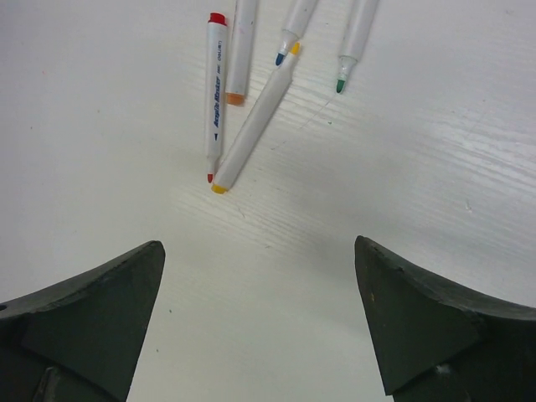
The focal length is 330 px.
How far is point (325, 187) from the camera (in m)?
0.219
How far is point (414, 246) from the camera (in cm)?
20.8
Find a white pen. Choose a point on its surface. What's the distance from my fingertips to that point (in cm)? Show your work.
Where the fingertips would meet: pixel (257, 246), depth ≈ 14.9 cm
White pen: pixel (280, 79), depth ≈ 21.3 cm
Ahead = object depth − fingertip depth = 21.3 − 14.9 = 6.4 cm
Right of the fingertips ≈ 1.2 cm
Down from the fingertips ≈ -9.9 cm
Distance = √(ahead² + right² + down²) = √(6.4² + 1.2² + (-9.9)²) = 11.8 cm
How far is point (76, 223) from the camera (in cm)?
29.2
